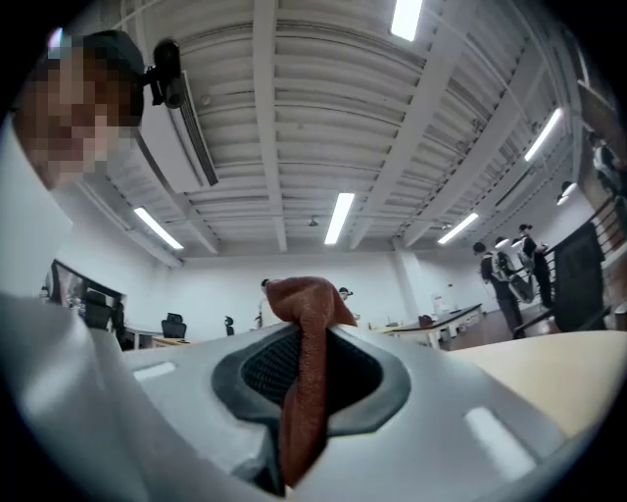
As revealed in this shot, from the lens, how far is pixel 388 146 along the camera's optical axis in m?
1.751

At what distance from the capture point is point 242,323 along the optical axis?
9.163 ft

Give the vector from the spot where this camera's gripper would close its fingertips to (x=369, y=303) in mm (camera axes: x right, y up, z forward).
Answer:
(1285, -1156, 3104)

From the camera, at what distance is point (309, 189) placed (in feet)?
7.912

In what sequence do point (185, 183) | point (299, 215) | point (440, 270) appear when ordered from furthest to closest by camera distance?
point (440, 270), point (299, 215), point (185, 183)

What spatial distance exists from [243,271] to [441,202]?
4.702 meters

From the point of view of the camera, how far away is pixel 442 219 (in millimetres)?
3171

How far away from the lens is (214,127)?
1.308 m

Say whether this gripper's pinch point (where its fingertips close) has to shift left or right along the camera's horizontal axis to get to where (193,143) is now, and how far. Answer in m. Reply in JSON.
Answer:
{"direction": "left", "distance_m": 1.350}

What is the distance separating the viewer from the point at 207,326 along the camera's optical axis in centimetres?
264.5

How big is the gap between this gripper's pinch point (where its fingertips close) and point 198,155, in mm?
2150

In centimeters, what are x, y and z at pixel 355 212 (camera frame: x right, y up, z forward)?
(85.2, 82.4, 300.3)

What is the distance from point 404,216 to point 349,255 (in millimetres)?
1632

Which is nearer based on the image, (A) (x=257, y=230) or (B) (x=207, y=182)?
(B) (x=207, y=182)

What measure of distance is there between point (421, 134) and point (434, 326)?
231.2 centimetres

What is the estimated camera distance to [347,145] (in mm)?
1761

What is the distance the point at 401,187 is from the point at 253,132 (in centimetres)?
259.4

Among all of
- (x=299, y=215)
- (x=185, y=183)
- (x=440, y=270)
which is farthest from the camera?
(x=440, y=270)

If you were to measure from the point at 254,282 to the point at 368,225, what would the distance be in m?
2.848

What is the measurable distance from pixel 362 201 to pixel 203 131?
9.282ft

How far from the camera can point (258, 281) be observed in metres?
3.246

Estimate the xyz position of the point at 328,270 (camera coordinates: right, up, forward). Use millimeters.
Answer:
(336, -452, 3518)

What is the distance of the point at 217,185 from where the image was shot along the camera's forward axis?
6.870ft

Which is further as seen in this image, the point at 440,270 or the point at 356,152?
the point at 440,270

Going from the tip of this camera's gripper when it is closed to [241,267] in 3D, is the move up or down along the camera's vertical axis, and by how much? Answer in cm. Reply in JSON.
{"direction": "down", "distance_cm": 33.1}

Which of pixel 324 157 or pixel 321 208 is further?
pixel 321 208

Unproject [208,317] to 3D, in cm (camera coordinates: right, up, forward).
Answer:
(-239.8, -148.4, 274.8)
